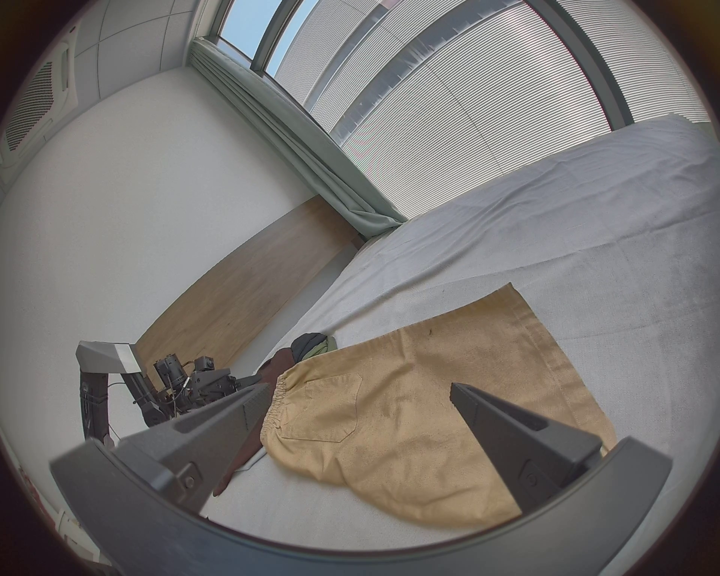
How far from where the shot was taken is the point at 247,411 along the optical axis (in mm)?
67

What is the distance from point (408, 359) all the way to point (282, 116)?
55.25 inches

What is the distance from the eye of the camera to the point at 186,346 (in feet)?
2.165

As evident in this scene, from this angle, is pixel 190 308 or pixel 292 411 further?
pixel 190 308

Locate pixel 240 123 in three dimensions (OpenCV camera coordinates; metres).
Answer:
(-0.843, -1.176, 0.991)

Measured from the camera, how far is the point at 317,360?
36.7 cm

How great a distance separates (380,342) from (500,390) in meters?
0.198

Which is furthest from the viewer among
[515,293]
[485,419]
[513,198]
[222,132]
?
[222,132]

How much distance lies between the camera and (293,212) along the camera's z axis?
111.0 centimetres

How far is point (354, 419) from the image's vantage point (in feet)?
0.827

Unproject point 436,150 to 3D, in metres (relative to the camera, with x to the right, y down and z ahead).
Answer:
(0.386, -0.683, 0.806)

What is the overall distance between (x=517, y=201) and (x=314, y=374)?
663mm

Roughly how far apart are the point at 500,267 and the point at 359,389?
31.7 cm

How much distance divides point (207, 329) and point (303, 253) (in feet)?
2.079

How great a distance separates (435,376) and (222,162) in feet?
4.755

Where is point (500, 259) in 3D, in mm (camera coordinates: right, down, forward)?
(264, -54, 315)

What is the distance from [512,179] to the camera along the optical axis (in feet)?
1.772

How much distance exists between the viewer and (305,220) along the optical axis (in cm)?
114.3

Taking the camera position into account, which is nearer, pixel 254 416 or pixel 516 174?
pixel 254 416

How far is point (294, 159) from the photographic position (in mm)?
1043

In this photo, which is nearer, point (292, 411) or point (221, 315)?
point (292, 411)

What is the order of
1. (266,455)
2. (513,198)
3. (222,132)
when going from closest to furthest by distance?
1. (266,455)
2. (513,198)
3. (222,132)

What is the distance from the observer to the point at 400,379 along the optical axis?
26.2 cm
